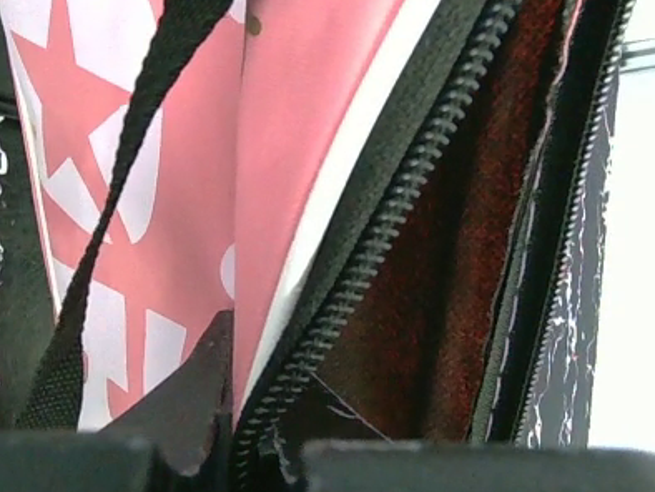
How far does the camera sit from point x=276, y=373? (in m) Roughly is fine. 0.08 m
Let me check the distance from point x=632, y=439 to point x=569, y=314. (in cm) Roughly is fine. 20 cm
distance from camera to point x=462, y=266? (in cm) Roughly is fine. 13 cm
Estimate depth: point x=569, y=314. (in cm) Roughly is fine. 71 cm
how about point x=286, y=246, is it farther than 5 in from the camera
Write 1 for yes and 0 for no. 0
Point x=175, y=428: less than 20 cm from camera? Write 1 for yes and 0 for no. 1
